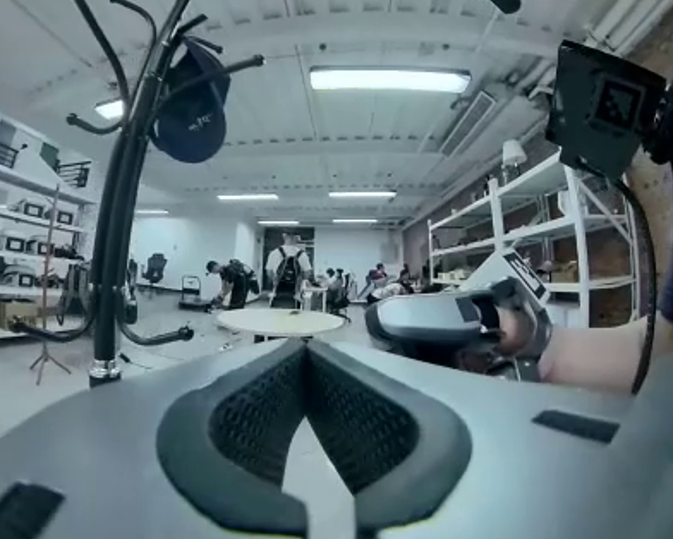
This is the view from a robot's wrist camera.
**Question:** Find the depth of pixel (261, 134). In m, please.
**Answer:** Approx. 2.97 m.

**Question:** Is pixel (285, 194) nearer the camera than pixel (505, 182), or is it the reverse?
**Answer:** Pixel (505, 182).

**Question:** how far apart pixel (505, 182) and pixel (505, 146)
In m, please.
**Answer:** Approx. 0.34 m.

